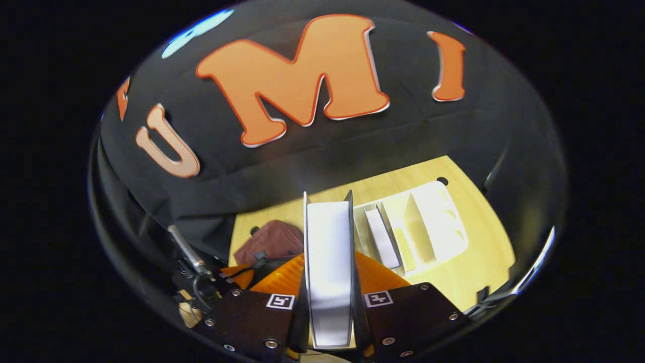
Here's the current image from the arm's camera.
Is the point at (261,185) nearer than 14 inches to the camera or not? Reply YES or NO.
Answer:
NO
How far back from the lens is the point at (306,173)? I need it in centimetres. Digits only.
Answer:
55.9
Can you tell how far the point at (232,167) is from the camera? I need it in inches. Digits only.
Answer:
18.5
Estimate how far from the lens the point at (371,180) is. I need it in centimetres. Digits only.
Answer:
65.7
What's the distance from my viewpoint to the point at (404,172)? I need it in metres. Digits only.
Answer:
0.631
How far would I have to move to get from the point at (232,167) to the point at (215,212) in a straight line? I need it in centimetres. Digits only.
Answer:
37.5
